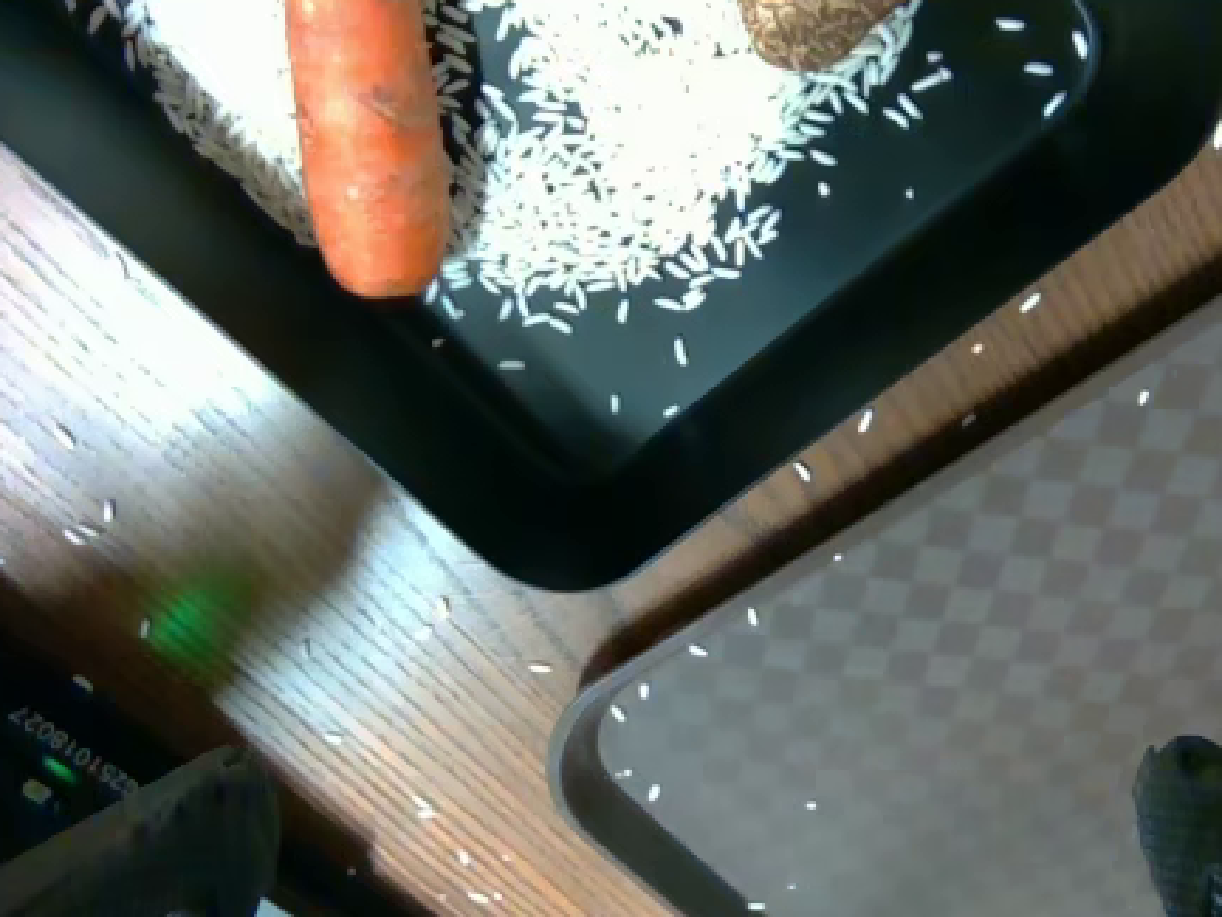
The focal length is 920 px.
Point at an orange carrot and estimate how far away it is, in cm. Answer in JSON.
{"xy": [368, 100], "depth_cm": 17.5}
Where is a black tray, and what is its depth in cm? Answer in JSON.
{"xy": [568, 483], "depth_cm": 24.2}
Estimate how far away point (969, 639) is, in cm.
27.4
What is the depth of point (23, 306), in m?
0.223
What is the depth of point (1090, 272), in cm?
22.4
